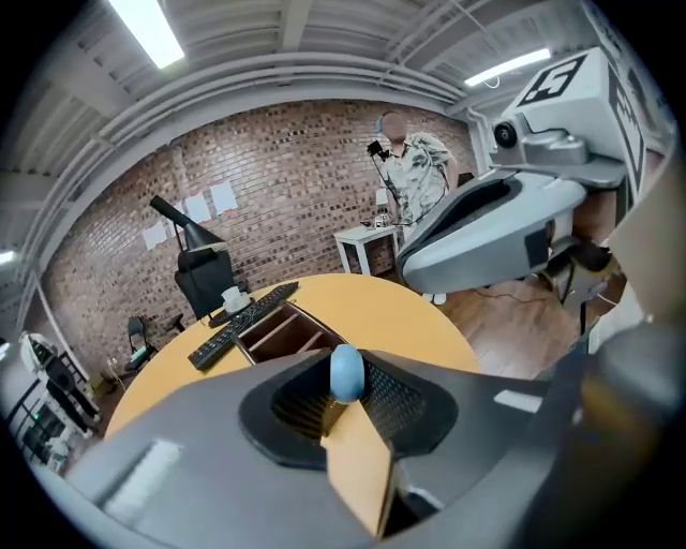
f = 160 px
The range from the camera to point (208,239) is 0.5 metres.
Point (345,174) sits 1.7 metres from the camera.
In the real scene, point (317,122) and point (345,174) are separated by 0.7 metres, point to point.
The direct distance between point (264,231) and point (366,231) works out to 1.0 metres.
The 3D distance between point (266,238) and point (208,239) comes to 1.1 metres.
